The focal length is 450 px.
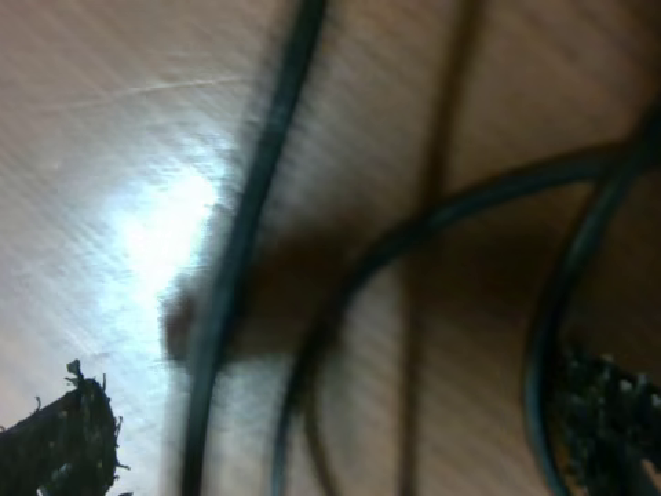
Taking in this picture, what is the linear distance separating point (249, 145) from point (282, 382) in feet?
0.18

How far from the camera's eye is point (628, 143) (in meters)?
0.08

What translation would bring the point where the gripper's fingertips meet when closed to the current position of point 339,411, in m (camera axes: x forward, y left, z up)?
(0.012, -0.005, -0.005)

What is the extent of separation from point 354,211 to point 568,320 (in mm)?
50

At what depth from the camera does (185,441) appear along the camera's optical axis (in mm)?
116

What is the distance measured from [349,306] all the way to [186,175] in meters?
0.04

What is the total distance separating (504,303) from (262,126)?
0.06m

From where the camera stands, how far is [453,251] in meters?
0.09

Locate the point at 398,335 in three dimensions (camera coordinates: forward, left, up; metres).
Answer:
(0.100, -0.015, -0.019)

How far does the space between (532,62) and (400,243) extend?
41mm

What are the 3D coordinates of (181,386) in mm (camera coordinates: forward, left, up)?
(112, 38, -35)

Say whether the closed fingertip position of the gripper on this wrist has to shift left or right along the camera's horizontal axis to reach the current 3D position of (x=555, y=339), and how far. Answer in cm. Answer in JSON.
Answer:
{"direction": "right", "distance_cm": 5.0}

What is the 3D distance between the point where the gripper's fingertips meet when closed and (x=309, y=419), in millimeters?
16

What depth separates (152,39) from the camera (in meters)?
0.09

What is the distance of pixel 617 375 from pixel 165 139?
10.3 centimetres

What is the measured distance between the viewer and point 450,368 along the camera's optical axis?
100mm

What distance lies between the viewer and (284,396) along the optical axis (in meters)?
0.11

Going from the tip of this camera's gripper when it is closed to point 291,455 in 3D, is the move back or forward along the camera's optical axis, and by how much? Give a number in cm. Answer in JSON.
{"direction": "forward", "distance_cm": 1.8}

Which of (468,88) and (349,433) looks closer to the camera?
(468,88)

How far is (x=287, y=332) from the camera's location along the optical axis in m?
0.10

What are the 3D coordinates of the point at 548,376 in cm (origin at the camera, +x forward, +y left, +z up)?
(9.8, -4.7, -2.8)

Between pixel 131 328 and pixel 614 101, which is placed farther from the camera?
pixel 131 328

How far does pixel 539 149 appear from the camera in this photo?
0.279 ft

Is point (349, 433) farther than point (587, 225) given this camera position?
Yes

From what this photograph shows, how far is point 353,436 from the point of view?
10.9 centimetres
